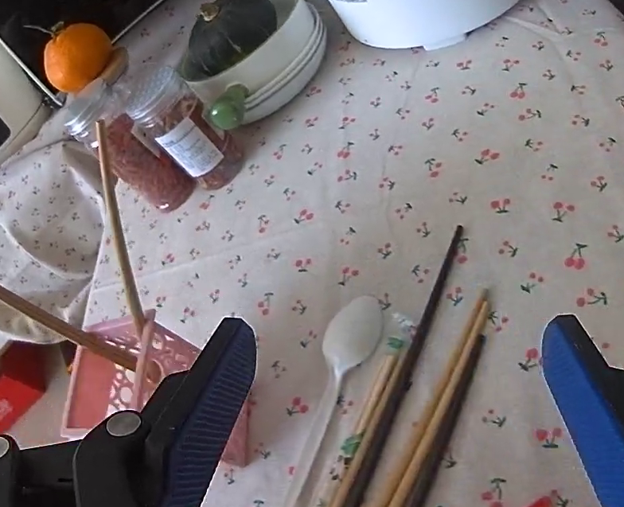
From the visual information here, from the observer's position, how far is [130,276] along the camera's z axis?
248 millimetres

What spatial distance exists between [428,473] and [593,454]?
186 mm

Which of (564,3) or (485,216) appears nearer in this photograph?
(485,216)

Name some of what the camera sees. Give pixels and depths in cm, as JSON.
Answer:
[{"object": "loose chopsticks", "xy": [410, 472], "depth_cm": 24.1}]

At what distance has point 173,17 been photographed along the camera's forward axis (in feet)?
1.95

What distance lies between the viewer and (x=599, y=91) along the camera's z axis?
293 mm

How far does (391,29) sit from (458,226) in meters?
0.20

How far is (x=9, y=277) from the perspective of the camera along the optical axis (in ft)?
2.26

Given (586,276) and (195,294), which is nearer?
(586,276)

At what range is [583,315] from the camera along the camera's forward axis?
0.769ft

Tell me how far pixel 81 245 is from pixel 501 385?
2.223ft

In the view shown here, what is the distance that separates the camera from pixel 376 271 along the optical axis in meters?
0.33

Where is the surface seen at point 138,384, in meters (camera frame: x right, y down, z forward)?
(-0.094, 0.071, 0.246)

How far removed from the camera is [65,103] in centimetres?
64.7

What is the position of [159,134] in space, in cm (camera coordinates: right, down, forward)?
(-13.8, -10.0, 41.2)

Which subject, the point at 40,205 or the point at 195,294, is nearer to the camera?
the point at 195,294

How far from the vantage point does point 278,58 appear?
42.7cm

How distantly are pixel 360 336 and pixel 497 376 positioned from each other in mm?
88
